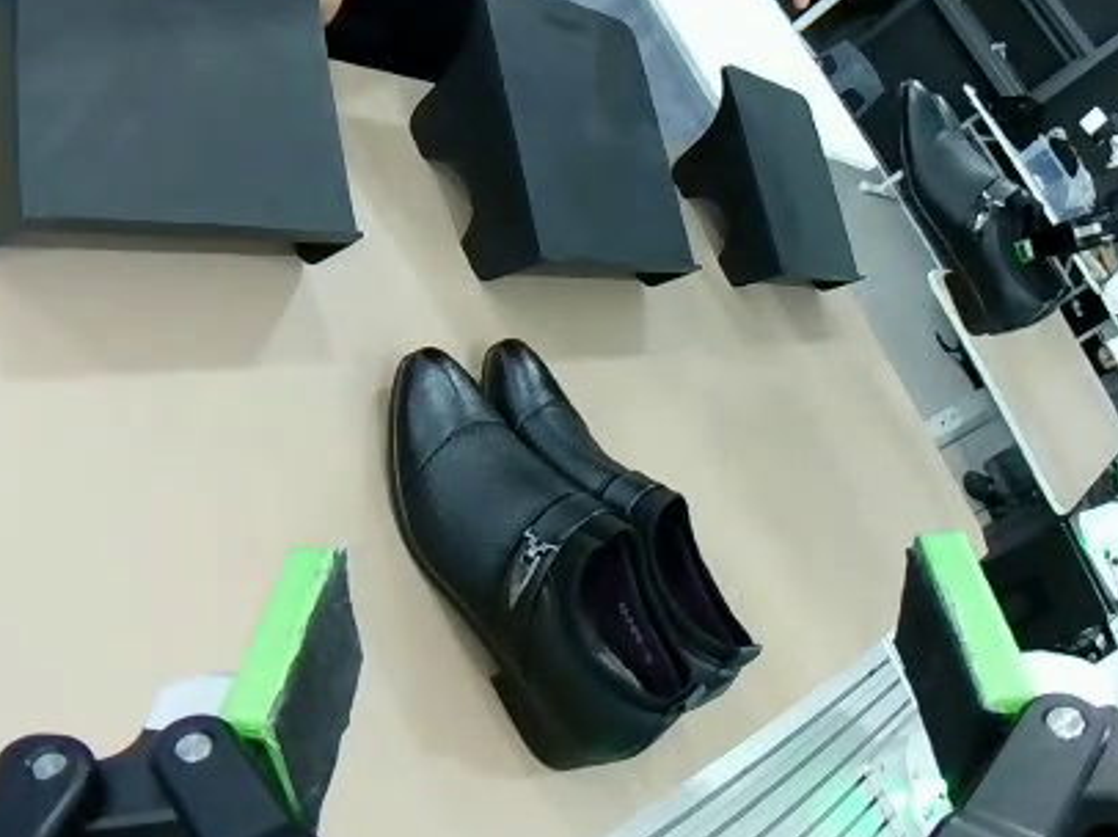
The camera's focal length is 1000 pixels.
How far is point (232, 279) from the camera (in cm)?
56.7
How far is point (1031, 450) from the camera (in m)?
1.966
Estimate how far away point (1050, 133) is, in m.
4.416
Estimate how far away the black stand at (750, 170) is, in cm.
109.2
